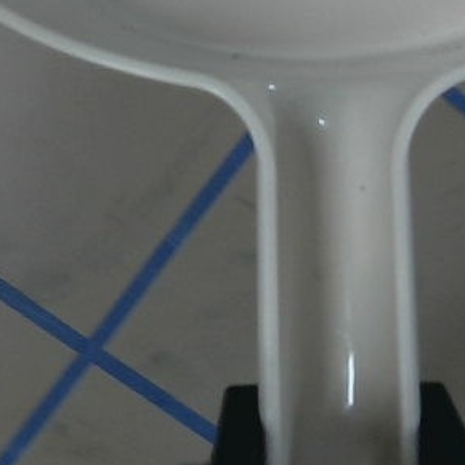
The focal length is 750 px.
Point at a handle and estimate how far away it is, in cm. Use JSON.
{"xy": [339, 390], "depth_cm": 13.9}
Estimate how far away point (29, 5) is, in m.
0.173
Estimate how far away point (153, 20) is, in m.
0.199
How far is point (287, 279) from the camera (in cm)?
14.3
